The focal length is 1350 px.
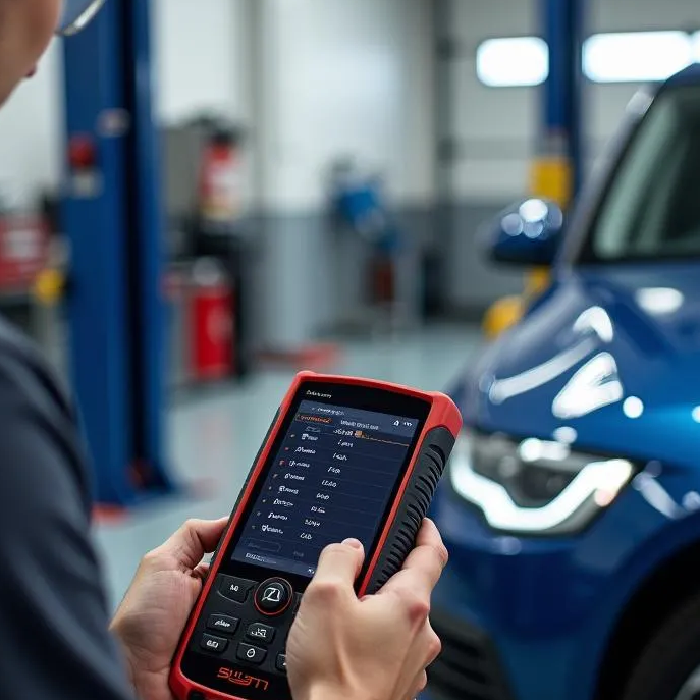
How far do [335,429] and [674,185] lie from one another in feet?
6.95

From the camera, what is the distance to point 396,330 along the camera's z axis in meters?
11.5

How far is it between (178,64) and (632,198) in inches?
264

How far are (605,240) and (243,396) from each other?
544 cm

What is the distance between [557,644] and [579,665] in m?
0.05

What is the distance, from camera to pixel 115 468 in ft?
17.1

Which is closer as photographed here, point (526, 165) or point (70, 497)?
point (70, 497)

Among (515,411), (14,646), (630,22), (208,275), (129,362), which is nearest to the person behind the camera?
(14,646)

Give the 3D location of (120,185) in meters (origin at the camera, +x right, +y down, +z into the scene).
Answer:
(-0.89, -0.64, 5.25)

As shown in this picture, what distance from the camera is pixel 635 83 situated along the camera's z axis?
12.2m

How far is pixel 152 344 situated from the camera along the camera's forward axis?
5394 mm

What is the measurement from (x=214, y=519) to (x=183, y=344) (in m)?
7.12

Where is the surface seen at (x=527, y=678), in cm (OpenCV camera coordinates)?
(28, 52, 214)

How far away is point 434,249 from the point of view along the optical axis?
1298 centimetres

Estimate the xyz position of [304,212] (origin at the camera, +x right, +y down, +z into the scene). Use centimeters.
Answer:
(-37, -110, 1086)

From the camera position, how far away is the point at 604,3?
12.2 meters

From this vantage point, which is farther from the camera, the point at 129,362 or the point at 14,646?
the point at 129,362

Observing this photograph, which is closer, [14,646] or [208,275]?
[14,646]

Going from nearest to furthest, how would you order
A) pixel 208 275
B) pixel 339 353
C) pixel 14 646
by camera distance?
pixel 14 646 < pixel 208 275 < pixel 339 353

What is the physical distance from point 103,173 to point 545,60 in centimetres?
211

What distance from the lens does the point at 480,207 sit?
42.3 ft

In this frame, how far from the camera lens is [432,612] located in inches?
89.5

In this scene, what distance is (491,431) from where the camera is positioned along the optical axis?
230cm
